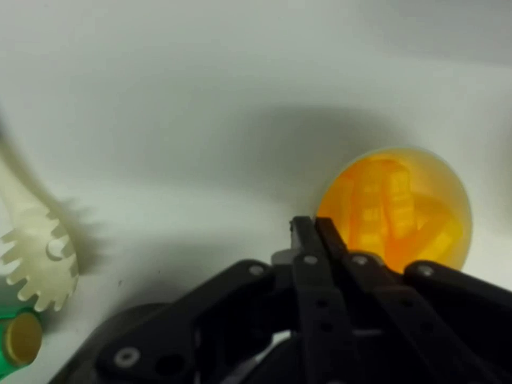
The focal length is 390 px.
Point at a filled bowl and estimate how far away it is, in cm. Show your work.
Position in the image: (444, 183)
Edge pixels: (337, 176), (470, 239)
Apparent size = √((470 − 337)² + (239 − 176)²) = 147 px
Actual size ≈ 6.6 cm
Distance from the camera = focal length × actual size / apparent size = 390 × 6.6 / 147 = 17.5 cm
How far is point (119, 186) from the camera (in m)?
0.211
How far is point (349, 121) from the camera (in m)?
0.201
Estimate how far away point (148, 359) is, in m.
0.086
